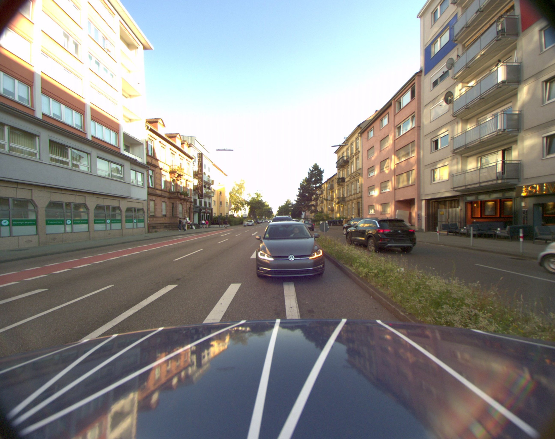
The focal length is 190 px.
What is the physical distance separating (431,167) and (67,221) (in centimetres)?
3022

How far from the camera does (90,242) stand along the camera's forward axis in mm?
15340

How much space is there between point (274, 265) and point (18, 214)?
1789cm

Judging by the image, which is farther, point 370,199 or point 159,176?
point 370,199

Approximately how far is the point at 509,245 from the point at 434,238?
4237mm

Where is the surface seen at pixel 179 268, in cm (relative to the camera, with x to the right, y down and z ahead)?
(-362, 169, 714)

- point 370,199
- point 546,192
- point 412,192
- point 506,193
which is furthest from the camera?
point 370,199

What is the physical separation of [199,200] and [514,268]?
134 feet

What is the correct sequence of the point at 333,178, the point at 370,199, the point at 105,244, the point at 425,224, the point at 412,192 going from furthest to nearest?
1. the point at 333,178
2. the point at 370,199
3. the point at 412,192
4. the point at 425,224
5. the point at 105,244

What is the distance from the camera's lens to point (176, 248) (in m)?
12.2

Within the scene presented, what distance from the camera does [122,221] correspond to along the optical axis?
1957 cm

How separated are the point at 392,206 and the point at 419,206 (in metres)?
5.13

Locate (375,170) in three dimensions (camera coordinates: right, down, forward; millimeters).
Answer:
(13997, -7401, 28306)

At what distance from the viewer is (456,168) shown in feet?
50.2

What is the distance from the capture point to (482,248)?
33.0 ft

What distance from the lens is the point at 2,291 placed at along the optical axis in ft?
17.1

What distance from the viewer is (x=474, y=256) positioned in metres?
8.59

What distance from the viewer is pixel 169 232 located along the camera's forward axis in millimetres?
25270

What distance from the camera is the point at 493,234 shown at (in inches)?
482

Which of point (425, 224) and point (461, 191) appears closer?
point (461, 191)

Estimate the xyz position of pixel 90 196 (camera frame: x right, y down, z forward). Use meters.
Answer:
(-15.63, -2.08, 16.16)

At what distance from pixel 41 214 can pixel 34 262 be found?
586 centimetres
